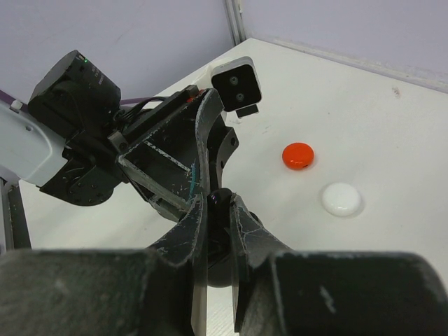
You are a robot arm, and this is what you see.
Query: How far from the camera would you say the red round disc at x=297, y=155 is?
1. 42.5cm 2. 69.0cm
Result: 1.
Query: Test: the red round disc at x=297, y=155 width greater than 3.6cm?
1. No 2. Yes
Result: 2.
